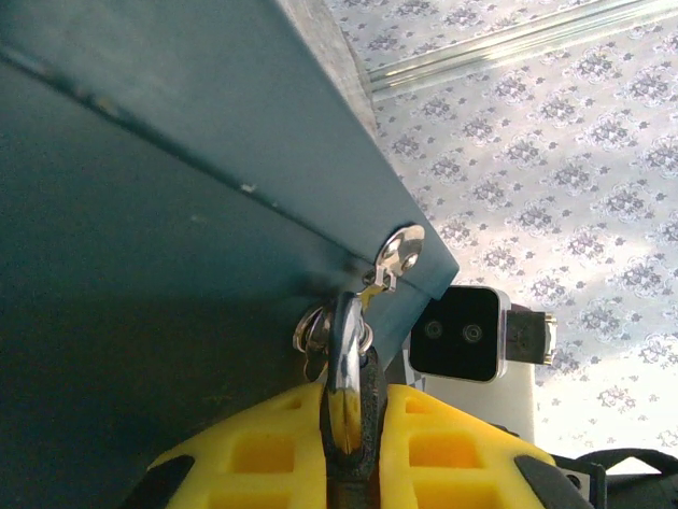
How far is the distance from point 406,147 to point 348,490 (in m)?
0.760

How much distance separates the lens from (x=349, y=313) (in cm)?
8.0

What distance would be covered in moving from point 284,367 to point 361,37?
702 millimetres

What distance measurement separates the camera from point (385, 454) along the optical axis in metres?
0.067

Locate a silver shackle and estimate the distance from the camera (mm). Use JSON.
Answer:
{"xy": [345, 344], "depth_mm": 76}

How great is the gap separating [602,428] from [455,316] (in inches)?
23.05

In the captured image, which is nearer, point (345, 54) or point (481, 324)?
point (481, 324)

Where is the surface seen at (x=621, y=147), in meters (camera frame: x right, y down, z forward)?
(0.443, -0.167, 0.648)

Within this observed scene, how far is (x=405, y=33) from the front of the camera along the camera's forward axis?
2.260 ft

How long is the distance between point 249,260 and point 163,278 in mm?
14

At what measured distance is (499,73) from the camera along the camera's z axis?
73.0 cm

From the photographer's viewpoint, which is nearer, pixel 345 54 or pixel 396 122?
pixel 345 54

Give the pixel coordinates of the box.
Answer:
[158, 211]

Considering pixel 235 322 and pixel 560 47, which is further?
pixel 560 47

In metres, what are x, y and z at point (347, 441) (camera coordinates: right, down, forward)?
(0.001, 0.031, 0.070)

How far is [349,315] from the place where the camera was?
0.080 m

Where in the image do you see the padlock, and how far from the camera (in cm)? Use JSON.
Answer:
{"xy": [367, 421], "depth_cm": 7.4}

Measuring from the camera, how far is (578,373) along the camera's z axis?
63.3 cm

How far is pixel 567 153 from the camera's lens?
0.676 metres

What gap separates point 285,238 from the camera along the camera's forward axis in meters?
0.070
